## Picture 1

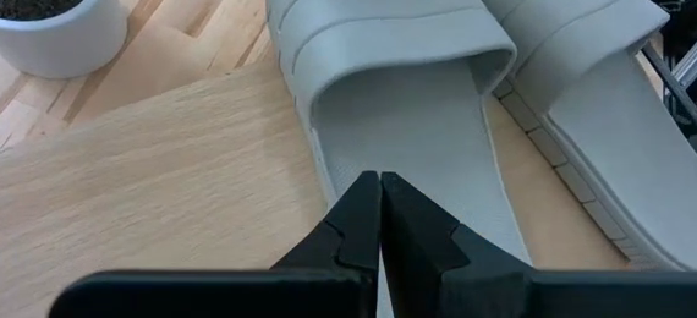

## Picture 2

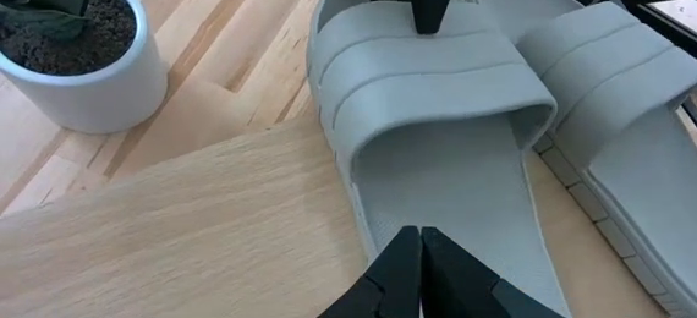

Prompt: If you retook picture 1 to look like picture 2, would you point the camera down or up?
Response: up

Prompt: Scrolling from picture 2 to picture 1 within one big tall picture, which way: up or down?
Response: down

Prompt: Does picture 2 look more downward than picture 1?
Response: no

